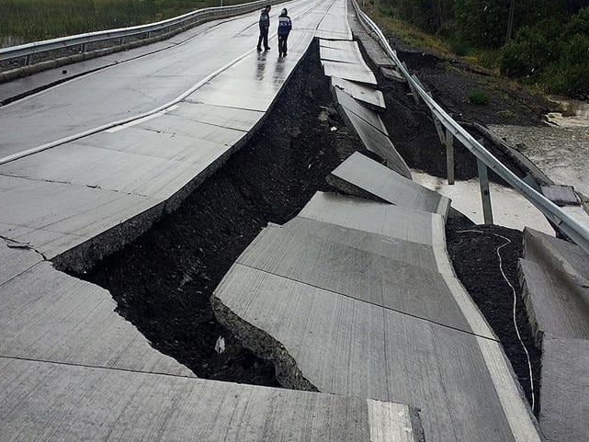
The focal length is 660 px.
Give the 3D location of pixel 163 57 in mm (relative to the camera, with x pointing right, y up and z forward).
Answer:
(-4228, 5263, 20942)

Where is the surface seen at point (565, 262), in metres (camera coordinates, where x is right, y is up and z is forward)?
(2.73, -0.42, 6.63)

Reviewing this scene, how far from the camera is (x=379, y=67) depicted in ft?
75.5

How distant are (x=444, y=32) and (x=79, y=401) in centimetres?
5571

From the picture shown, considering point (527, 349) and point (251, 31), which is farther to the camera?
point (251, 31)

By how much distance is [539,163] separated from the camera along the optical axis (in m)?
17.3

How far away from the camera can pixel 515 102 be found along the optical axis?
25.4 metres

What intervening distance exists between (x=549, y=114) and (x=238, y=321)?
23.8 meters

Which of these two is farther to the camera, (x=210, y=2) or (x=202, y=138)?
(x=210, y=2)

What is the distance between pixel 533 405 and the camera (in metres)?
4.40

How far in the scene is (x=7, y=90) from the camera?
13.4 meters

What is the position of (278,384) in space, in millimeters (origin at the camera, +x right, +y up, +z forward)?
(-96, -999, 4029)

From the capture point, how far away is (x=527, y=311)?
5563 mm

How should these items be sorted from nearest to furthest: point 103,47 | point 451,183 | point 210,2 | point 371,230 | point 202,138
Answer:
point 371,230
point 202,138
point 451,183
point 103,47
point 210,2

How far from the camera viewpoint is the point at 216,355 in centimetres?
459

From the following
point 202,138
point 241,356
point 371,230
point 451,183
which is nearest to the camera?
point 241,356

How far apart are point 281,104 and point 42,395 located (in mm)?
11956

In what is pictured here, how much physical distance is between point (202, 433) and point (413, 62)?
2923 centimetres

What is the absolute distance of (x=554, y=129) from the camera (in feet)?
73.6

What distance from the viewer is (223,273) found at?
258 inches

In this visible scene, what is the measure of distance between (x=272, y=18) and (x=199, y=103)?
3150 centimetres

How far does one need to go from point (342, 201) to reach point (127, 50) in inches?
642

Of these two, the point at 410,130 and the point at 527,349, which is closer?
the point at 527,349
